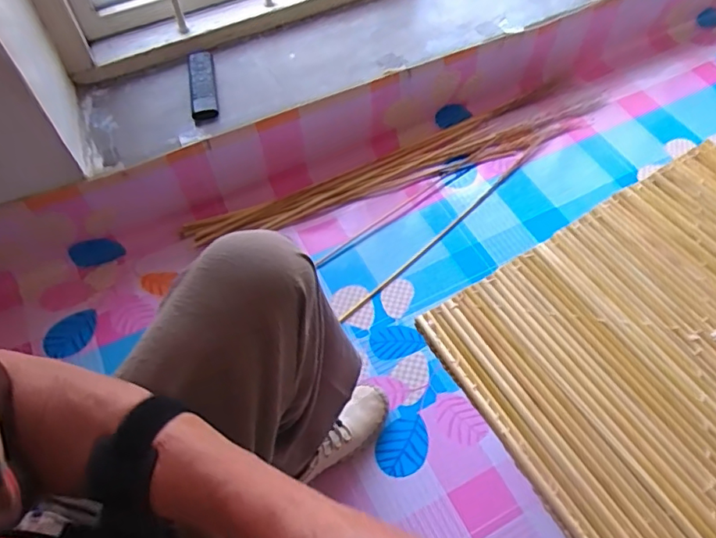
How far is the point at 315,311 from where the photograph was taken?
469mm

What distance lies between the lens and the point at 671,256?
583 millimetres

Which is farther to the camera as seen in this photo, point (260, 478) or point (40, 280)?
point (40, 280)

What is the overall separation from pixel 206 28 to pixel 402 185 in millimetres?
468

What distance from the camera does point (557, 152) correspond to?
101.9cm

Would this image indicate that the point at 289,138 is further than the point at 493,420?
Yes

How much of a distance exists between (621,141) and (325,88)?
0.57 m

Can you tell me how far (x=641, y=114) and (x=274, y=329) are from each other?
966 mm

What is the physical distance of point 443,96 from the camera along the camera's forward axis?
1042 mm

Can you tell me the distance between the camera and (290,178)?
1.02 meters

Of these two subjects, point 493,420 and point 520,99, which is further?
point 520,99

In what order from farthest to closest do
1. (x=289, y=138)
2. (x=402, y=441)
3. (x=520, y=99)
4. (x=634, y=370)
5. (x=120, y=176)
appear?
(x=520, y=99) → (x=289, y=138) → (x=120, y=176) → (x=402, y=441) → (x=634, y=370)

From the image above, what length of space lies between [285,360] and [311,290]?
0.06m

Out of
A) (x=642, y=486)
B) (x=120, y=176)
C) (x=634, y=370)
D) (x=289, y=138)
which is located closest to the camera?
(x=642, y=486)

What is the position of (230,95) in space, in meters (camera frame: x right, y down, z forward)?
(-0.218, -0.298, 0.926)

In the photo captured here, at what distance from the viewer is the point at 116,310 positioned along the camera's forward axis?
874 millimetres

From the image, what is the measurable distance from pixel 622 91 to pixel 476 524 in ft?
2.90

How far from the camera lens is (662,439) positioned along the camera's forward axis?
1.585 ft

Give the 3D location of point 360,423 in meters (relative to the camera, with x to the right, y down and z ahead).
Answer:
(0.003, 0.208, 0.726)

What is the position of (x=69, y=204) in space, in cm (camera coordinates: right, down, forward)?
(-45.7, -10.2, 85.9)

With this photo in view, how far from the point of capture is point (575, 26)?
103.4 centimetres

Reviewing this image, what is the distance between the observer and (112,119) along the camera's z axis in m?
0.90

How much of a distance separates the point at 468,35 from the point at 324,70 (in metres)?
0.28
